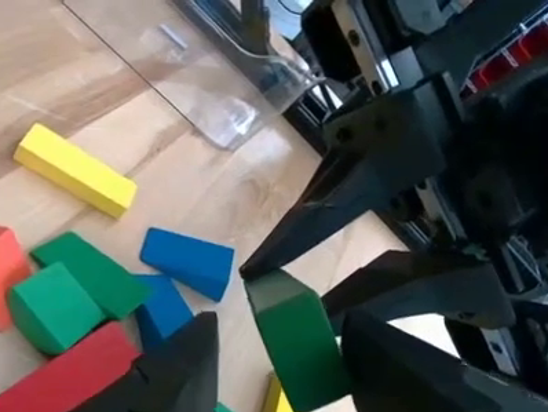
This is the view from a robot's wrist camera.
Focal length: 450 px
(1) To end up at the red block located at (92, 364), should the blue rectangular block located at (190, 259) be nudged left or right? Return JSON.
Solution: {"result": "left"}
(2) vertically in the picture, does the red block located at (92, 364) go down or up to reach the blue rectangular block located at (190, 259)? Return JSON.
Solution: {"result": "up"}
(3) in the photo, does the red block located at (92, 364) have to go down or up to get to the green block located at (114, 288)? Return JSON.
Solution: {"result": "up"}
